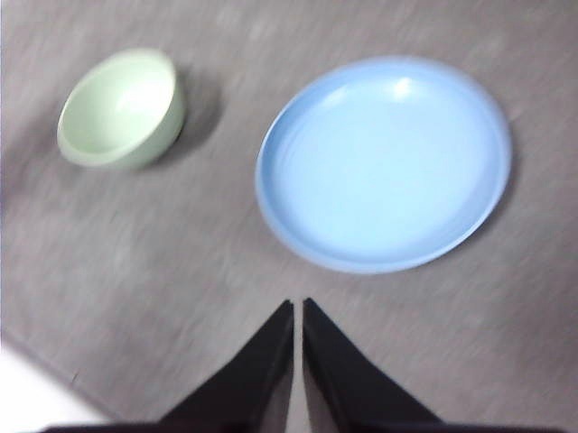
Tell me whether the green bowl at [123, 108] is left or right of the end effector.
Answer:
left
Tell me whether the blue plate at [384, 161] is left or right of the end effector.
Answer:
right
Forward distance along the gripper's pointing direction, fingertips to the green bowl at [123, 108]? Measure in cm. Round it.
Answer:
roughly 39 cm
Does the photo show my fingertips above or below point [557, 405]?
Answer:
above
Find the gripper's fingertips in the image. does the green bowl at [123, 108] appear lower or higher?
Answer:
higher
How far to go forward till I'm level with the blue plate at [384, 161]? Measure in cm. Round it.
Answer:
roughly 24 cm
